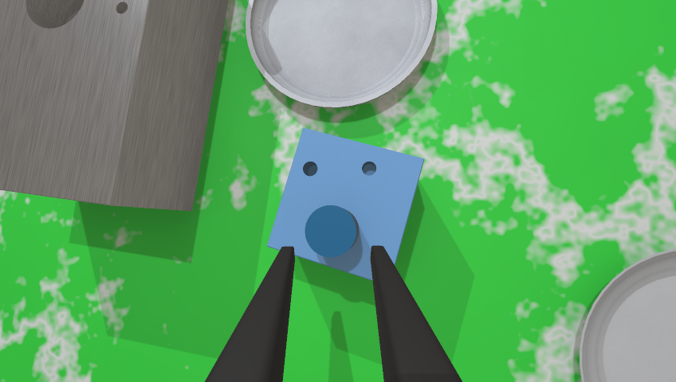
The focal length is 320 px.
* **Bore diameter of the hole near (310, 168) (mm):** 9
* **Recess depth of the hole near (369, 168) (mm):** 8
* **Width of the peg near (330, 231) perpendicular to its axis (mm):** 27
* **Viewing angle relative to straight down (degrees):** 10
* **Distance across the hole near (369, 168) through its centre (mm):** 8
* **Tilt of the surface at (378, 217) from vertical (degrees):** 90
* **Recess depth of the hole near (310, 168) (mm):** 13
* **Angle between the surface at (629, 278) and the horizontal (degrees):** 26
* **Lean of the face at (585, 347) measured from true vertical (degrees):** 61
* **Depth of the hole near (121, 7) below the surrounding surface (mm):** 5
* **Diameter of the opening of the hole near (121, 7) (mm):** 8
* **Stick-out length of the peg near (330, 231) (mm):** 21
